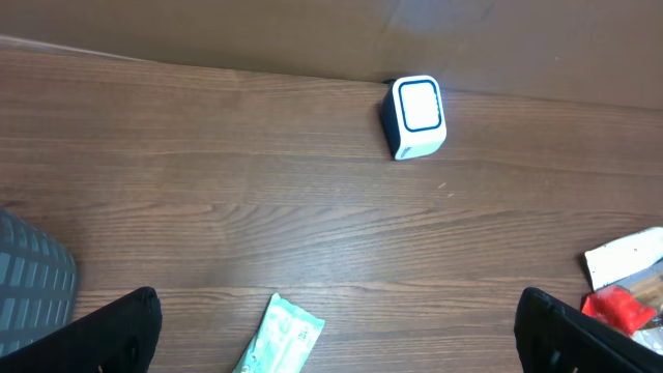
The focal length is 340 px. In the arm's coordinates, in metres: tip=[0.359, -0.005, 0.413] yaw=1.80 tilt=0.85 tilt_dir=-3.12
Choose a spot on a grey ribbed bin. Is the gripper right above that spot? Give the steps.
Grey ribbed bin: at (37, 265)
Where the gripper would land: (267, 315)
Error right in the picture ≈ -0.239 m
Error up in the picture ≈ 0.044 m
Picture right, in the arm's axes = (cos(yaw), sin(yaw)) = (cos(1.80), sin(1.80)) = (-0.227, 0.974)
Picture up, in the arm's axes = (-sin(yaw), cos(yaw)) = (-0.974, -0.227)
Move = error right × picture right + error up × picture up = -0.239 × (-0.227, 0.974) + 0.044 × (-0.974, -0.227) = (0.011, -0.243) m
Target = tip + move = (0.359, -0.005) + (0.011, -0.243) = (0.370, -0.248) m
Distance to move = √(0.011² + (-0.243)²) = 0.243 m
Lined up (within 0.02 m)? 0.243 ≥ 0.02, so no
